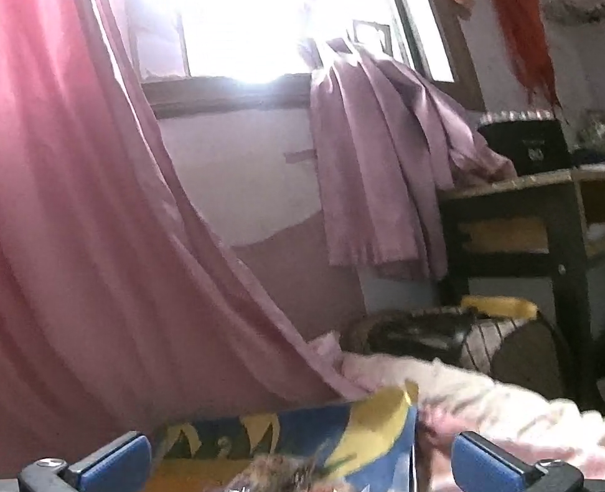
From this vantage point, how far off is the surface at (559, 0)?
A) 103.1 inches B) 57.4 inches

B

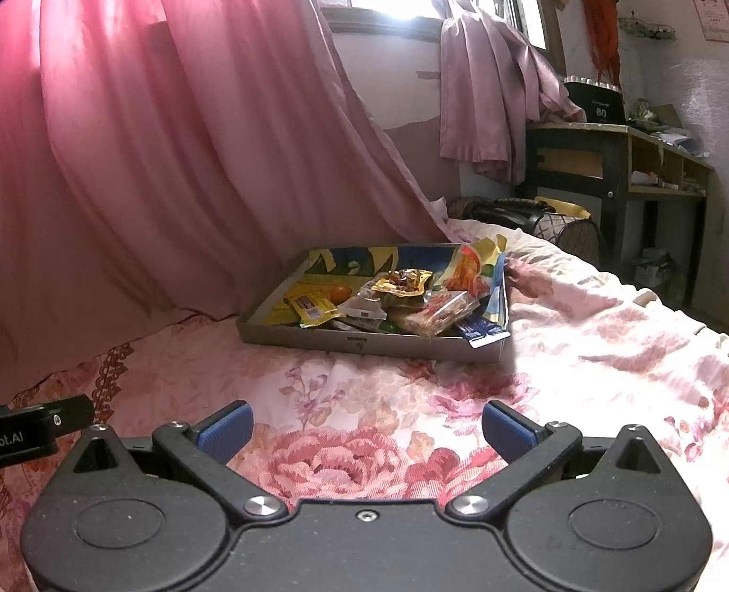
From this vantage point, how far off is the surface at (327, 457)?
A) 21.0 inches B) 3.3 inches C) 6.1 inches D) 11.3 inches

D

